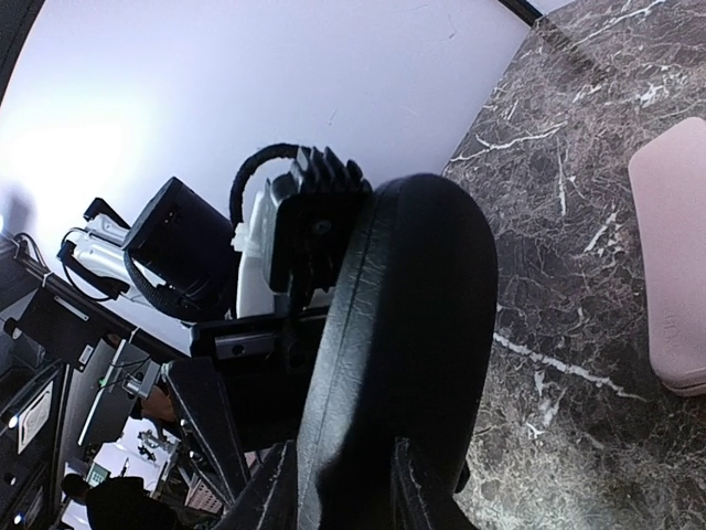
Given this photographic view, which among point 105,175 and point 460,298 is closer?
point 460,298

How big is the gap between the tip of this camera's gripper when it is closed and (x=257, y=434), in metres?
0.093

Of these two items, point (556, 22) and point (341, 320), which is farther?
point (556, 22)

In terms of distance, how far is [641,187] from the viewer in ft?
0.602

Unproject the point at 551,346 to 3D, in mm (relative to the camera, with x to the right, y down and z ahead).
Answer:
(149, 57, 238)

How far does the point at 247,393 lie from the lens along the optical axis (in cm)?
17.3

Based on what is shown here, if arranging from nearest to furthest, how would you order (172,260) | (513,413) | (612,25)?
1. (172,260)
2. (513,413)
3. (612,25)

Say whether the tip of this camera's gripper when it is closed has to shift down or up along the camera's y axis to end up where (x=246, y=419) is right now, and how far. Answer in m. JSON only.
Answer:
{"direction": "down", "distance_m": 0.023}

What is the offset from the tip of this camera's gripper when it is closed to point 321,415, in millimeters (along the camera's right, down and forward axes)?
(-6, -11, 3)

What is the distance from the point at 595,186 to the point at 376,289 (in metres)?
0.274

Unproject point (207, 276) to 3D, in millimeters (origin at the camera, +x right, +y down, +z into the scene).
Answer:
(-81, 6, 218)

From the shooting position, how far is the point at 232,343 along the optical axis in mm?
168

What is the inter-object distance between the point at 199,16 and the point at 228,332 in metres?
0.662

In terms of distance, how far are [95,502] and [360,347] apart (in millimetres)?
2665

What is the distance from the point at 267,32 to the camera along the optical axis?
58.7 centimetres

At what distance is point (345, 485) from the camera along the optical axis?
3.49 inches

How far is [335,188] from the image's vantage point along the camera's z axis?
0.123 m

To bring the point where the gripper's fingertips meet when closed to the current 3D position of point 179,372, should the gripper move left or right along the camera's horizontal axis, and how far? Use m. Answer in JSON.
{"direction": "left", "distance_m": 0.067}

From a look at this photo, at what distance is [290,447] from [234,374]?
9.2 cm

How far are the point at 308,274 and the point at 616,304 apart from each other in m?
0.199

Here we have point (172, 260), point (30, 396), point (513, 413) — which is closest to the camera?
point (172, 260)

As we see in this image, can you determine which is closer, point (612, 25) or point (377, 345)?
point (377, 345)

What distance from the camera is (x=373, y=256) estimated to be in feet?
0.339

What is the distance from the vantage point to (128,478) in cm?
207.0

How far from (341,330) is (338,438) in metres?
0.029

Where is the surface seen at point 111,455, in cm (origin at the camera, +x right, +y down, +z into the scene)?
(-197.5, 162.1, 254.6)

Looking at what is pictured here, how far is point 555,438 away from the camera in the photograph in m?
0.192
